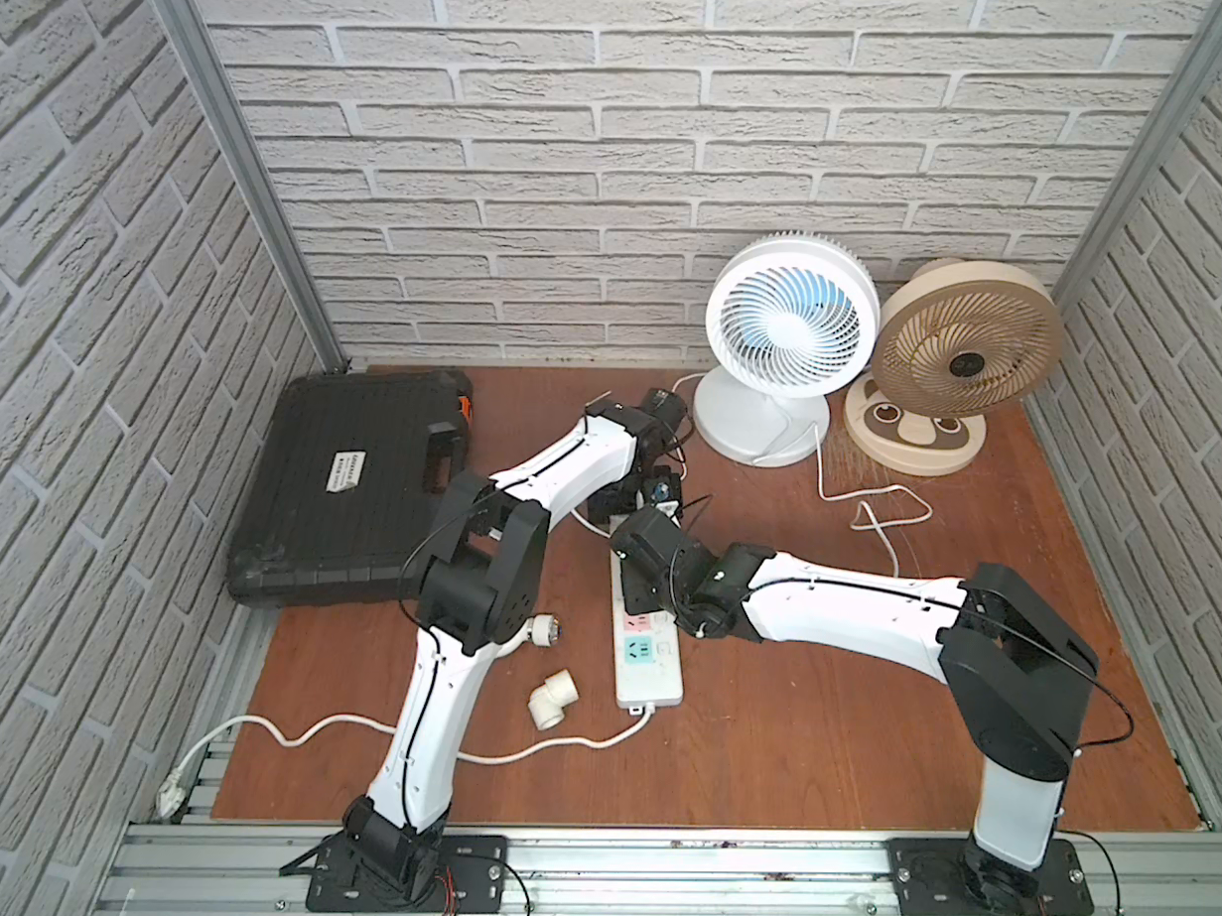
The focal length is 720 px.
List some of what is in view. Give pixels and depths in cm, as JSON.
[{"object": "beige bear desk fan", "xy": [958, 345], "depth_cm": 92.3}, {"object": "white pipe elbow fitting", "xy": [549, 703], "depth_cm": 84.5}, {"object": "black plastic tool case", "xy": [354, 478], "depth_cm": 98.5}, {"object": "white desk fan", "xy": [790, 317], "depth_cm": 90.8}]
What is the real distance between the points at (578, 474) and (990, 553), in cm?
65.8
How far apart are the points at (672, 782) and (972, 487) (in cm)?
61.6
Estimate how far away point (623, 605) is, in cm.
80.0
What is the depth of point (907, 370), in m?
0.96
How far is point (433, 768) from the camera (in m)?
0.64
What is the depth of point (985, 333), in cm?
90.8
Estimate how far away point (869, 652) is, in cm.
56.1
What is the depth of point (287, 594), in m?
0.91
